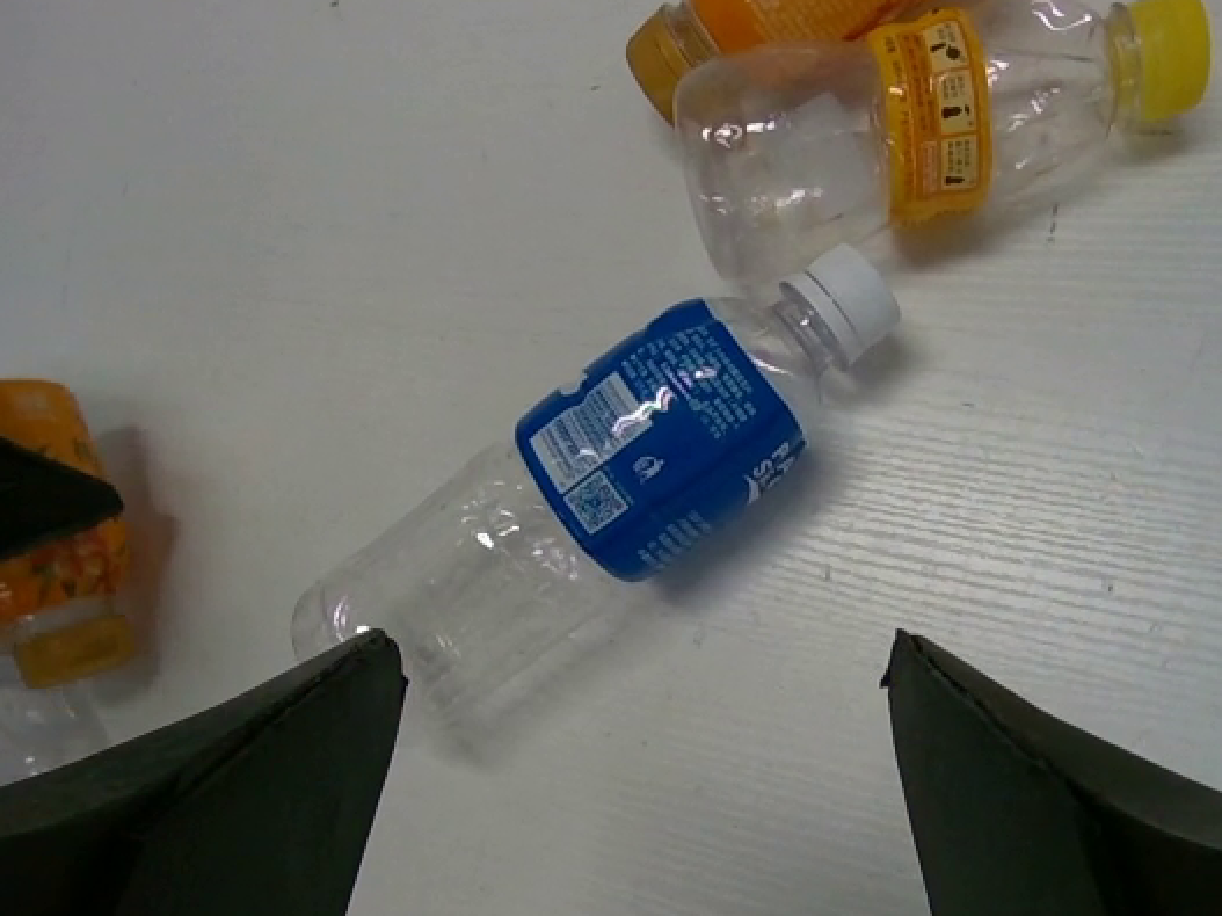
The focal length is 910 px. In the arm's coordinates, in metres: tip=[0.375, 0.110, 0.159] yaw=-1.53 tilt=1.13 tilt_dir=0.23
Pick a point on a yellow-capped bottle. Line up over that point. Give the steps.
Yellow-capped bottle: at (817, 147)
Spot straight below the gripper: (831, 698)
Error right in the image ≈ 0.013 m
Error up in the image ≈ 0.149 m
Image right, in the arm's axes = (cos(yaw), sin(yaw)) = (cos(-1.53), sin(-1.53)) = (0.041, -0.999)
Image up, in the arm's axes = (-sin(yaw), cos(yaw)) = (0.999, 0.041)
Move = error right × image right + error up × image up = 0.013 × (0.041, -0.999) + 0.149 × (0.999, 0.041) = (0.149, -0.007) m
Goal = tip + move = (0.375, 0.110) + (0.149, -0.007) = (0.524, 0.103) m
Length of the move = √(0.149² + (-0.007)²) = 0.149 m
Lined up before moving (within 0.02 m)? 0.149 ≥ 0.02, so no
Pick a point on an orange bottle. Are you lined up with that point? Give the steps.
Orange bottle: at (659, 52)
Spot straight below the gripper: (831, 698)
Error right in the image ≈ -0.041 m
Error up in the image ≈ 0.205 m
Image right, in the arm's axes = (cos(yaw), sin(yaw)) = (cos(-1.53), sin(-1.53)) = (0.041, -0.999)
Image up, in the arm's axes = (-sin(yaw), cos(yaw)) = (0.999, 0.041)
Move = error right × image right + error up × image up = -0.041 × (0.041, -0.999) + 0.205 × (0.999, 0.041) = (0.203, 0.049) m
Goal = tip + move = (0.375, 0.110) + (0.203, 0.049) = (0.578, 0.159) m
Length of the move = √(0.203² + 0.049²) = 0.209 m
Lined up (within 0.02 m)? 0.209 ≥ 0.02, so no
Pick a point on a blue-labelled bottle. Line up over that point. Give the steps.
Blue-labelled bottle: at (689, 418)
Spot straight below the gripper: (831, 698)
Error right in the image ≈ -0.024 m
Error up in the image ≈ 0.073 m
Image right, in the arm's axes = (cos(yaw), sin(yaw)) = (cos(-1.53), sin(-1.53)) = (0.041, -0.999)
Image up, in the arm's axes = (-sin(yaw), cos(yaw)) = (0.999, 0.041)
Move = error right × image right + error up × image up = -0.024 × (0.041, -0.999) + 0.073 × (0.999, 0.041) = (0.072, 0.027) m
Goal = tip + move = (0.375, 0.110) + (0.072, 0.027) = (0.447, 0.137) m
Length of the move = √(0.072² + 0.027²) = 0.077 m
Lined up before moving (within 0.02 m)? 0.077 ≥ 0.02, so no
